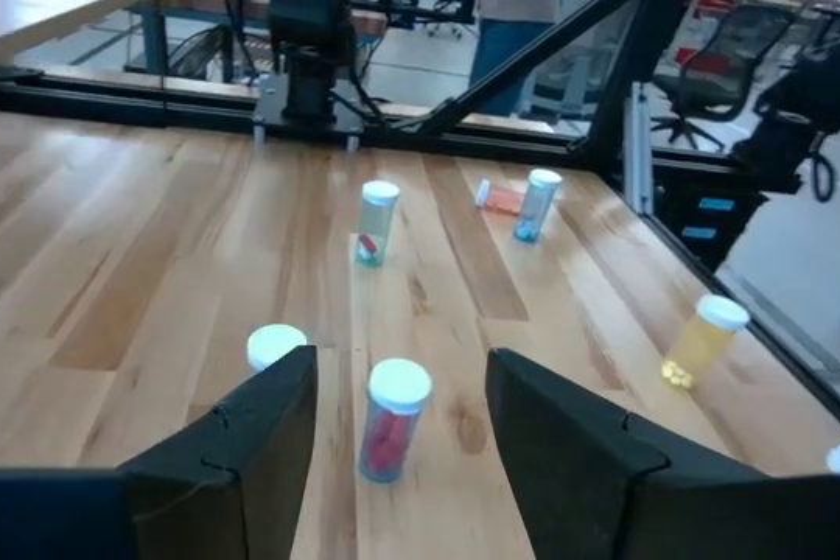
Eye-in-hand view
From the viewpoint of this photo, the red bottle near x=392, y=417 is 0.215 m away.
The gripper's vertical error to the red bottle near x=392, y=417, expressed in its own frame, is 0.071 m down.
